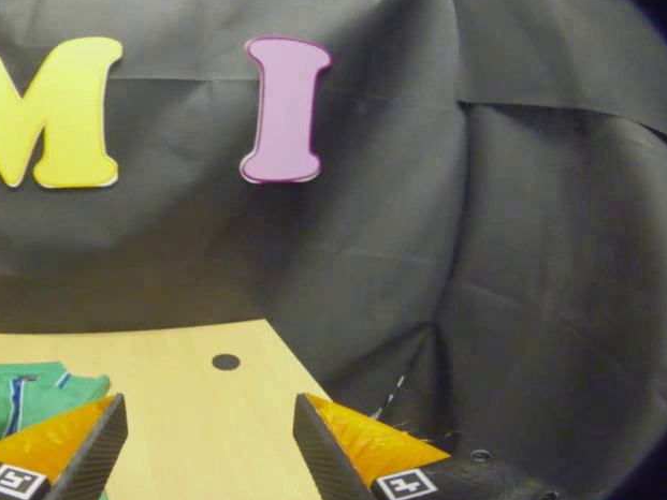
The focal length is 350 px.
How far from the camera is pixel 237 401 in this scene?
18.77 inches

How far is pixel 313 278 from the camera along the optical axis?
2.406 ft

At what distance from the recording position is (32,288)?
433 mm

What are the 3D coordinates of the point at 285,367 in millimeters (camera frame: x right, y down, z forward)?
(-77, 242, 590)

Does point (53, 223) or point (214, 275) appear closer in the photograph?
point (53, 223)

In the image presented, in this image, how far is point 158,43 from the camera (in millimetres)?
439

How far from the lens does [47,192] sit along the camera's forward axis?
40.9cm

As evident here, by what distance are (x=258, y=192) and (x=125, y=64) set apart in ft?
1.174

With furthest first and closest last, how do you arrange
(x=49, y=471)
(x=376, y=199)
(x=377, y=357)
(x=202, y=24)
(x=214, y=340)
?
(x=377, y=357) → (x=376, y=199) → (x=214, y=340) → (x=202, y=24) → (x=49, y=471)

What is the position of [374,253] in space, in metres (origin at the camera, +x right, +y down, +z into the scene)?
(0.090, 0.009, 0.742)

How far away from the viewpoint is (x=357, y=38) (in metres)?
0.607

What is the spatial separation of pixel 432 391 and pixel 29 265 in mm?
941

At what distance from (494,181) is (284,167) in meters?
0.450

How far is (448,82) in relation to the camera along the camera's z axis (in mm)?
699

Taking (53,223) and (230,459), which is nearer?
(230,459)

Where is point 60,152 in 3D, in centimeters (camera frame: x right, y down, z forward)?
(-42.3, -18.9, 40.3)

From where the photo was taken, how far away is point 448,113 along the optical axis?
713 millimetres

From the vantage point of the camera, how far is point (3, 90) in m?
0.311

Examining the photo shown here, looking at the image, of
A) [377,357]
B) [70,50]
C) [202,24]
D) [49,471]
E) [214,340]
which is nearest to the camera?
[49,471]

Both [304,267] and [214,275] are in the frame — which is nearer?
[214,275]

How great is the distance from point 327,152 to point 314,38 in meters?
0.274

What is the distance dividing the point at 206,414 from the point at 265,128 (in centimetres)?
54.1

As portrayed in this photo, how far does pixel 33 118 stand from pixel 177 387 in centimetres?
57.7
